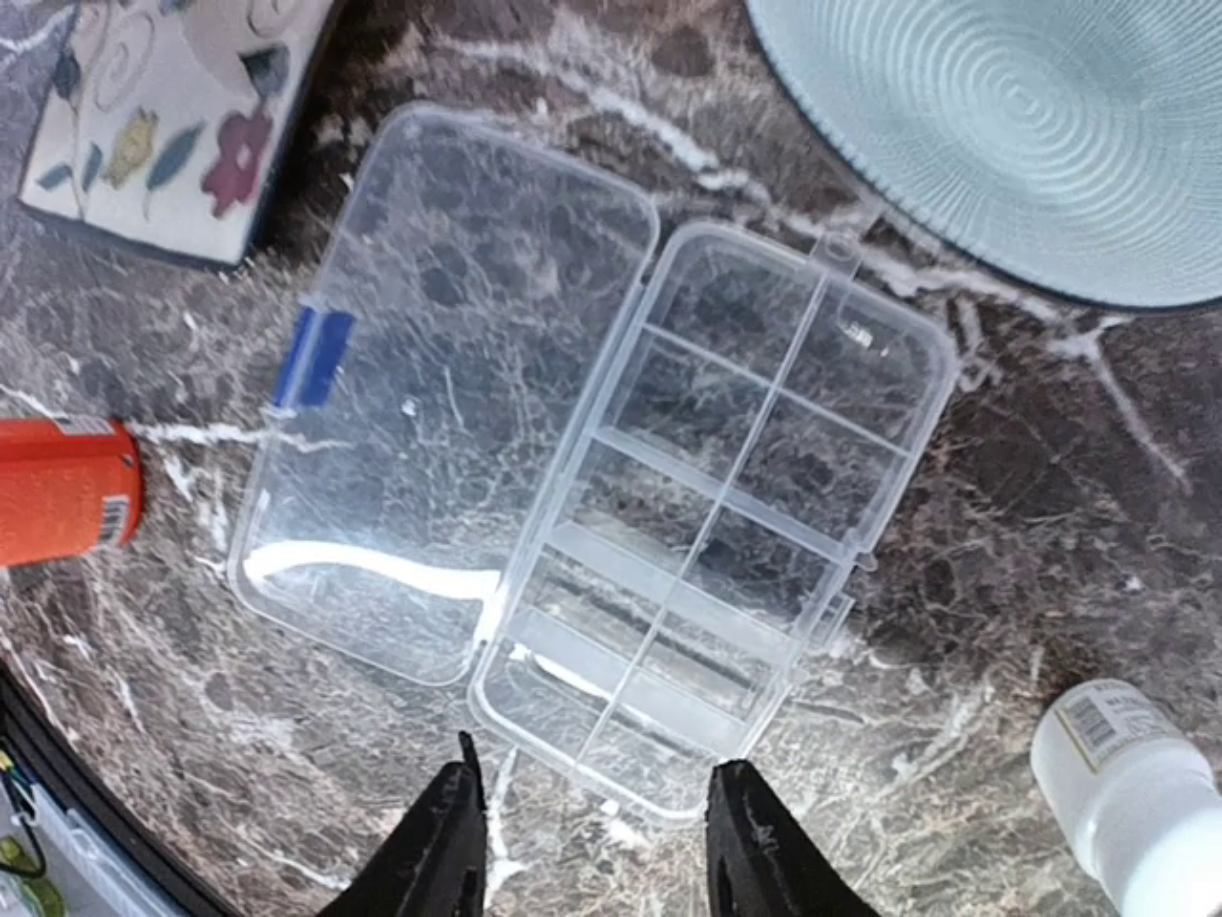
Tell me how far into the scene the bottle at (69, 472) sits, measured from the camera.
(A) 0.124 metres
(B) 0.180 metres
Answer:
(B) 0.180 metres
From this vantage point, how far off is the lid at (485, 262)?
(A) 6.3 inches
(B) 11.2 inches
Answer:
(A) 6.3 inches
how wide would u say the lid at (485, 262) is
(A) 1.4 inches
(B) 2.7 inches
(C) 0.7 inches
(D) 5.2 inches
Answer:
(B) 2.7 inches
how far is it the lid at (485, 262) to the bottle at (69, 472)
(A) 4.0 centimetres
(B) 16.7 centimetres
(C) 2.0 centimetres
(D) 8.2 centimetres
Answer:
(B) 16.7 centimetres
